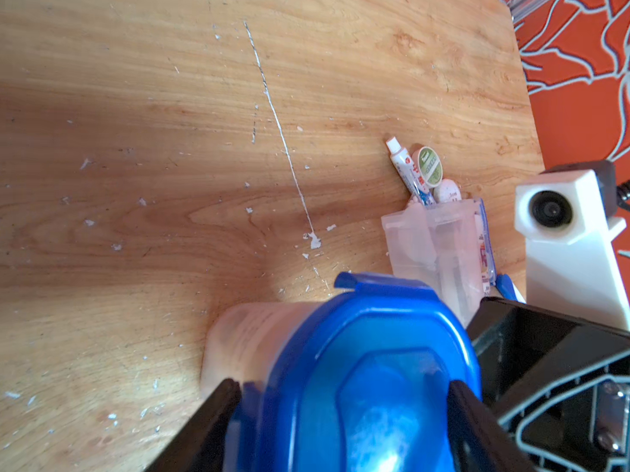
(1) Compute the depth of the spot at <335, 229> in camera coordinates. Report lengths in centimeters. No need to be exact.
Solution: I'd say 25 centimeters.
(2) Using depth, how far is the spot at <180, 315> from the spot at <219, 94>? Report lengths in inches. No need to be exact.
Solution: They're about 6 inches apart.
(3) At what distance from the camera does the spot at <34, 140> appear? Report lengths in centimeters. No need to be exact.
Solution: Somewhere near 16 centimeters.
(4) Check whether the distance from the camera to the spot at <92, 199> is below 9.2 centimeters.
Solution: no
